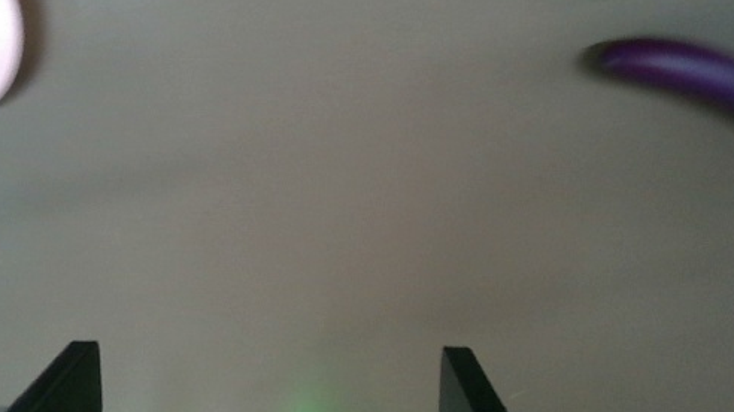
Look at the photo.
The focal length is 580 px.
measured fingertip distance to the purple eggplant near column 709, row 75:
43.7 cm
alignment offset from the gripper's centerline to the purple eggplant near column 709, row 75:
right 31.6 cm, then up 10.2 cm
